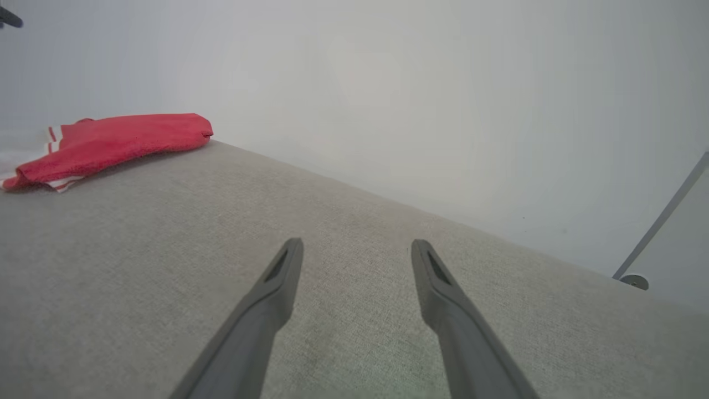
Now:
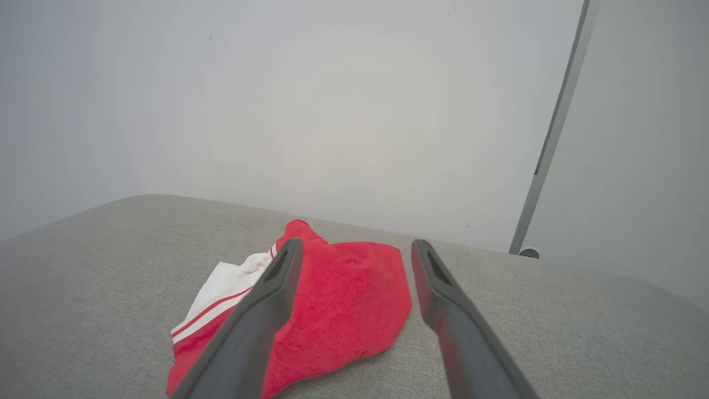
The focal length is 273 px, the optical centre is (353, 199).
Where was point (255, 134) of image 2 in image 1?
[306, 79]
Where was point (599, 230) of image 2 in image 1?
out of view
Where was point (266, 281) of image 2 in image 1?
on the gripper
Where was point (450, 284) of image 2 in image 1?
on the gripper
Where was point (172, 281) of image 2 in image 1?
[146, 266]
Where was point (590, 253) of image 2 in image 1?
out of view
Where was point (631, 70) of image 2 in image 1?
out of view
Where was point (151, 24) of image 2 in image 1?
out of view
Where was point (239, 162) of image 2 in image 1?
[284, 112]
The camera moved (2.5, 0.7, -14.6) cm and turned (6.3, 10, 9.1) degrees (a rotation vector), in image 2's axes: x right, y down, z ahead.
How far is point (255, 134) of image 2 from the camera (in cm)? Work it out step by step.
In image 1: (306, 79)
Lens distortion: small
Without the rotation = (306, 79) rotated by (-6.3, -10, -9.1) degrees = (241, 121)
Disparity in x = 241 - 255 = -14 px
Pixels from centre = 241 - 353 = -112 px
Depth = (focal length × move right - pixels from centre × move ahead) / disparity = (273 × 2.5 - (-112) × (-14.6)) / (-14) = (682.5 - 1635.2) / (-14) = -952.7 / (-14) = 68.0 cm
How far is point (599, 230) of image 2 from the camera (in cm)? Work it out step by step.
In image 1: out of view, so can't triangulate
Estimated depth ≈ 56.2 cm
